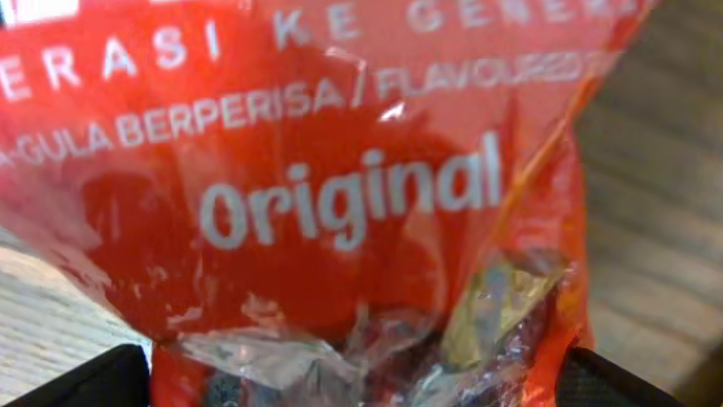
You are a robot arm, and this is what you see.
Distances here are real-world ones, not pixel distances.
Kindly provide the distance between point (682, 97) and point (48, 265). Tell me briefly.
Straight line: 144 mm.
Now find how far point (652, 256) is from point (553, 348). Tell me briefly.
35 mm
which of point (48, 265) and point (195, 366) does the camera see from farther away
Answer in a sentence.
Point (48, 265) is further away.
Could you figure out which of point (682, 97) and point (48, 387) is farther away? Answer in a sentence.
That would be point (682, 97).
